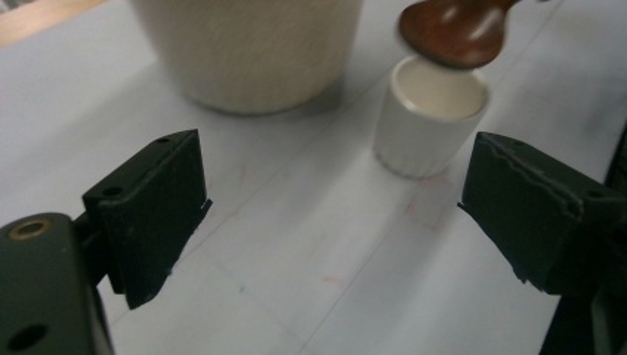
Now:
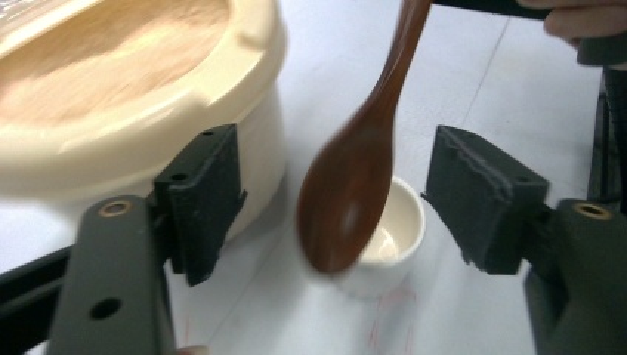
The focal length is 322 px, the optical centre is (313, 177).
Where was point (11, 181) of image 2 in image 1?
out of view
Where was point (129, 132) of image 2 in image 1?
out of view
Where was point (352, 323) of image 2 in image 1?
[393, 195]
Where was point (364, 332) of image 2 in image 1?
[403, 203]
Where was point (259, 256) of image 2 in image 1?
[313, 130]
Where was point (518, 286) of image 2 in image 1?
hidden
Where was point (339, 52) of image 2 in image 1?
out of view
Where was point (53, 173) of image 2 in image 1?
out of view
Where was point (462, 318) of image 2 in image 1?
hidden
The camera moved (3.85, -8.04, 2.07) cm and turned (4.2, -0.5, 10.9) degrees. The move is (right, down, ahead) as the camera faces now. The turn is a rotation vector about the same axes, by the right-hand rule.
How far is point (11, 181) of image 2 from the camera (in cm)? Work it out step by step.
In image 1: out of view, so can't triangulate
Depth ≈ 13.0 cm
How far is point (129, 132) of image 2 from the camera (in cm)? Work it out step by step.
In image 1: out of view, so can't triangulate
Depth ≈ 12.7 cm
